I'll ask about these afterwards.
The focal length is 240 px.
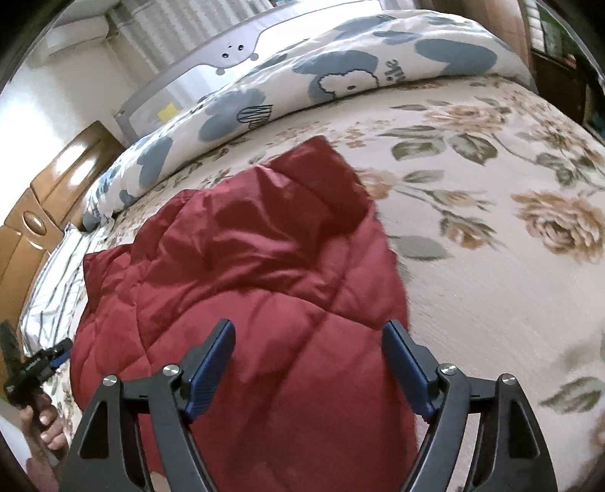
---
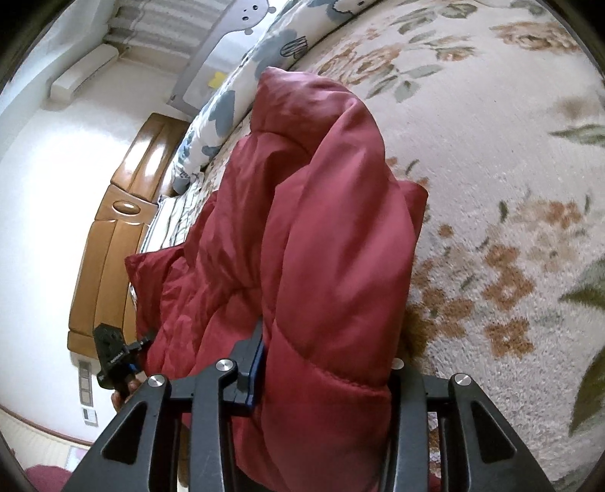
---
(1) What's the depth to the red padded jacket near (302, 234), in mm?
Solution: 79
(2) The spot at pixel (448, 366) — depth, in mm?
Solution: 113
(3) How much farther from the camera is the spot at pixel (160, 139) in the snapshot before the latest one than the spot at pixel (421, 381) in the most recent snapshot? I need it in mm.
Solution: 603
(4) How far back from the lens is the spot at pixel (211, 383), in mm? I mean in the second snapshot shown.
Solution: 63
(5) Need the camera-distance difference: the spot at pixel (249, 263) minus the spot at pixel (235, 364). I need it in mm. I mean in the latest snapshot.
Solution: 55
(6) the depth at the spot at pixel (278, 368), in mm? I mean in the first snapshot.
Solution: 110
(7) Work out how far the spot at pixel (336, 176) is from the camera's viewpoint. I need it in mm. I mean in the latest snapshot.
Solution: 83
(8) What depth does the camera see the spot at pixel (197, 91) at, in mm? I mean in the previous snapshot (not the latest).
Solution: 1097
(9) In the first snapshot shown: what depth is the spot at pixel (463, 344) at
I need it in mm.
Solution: 141
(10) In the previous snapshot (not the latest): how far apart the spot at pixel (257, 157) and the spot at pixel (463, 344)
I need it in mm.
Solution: 496
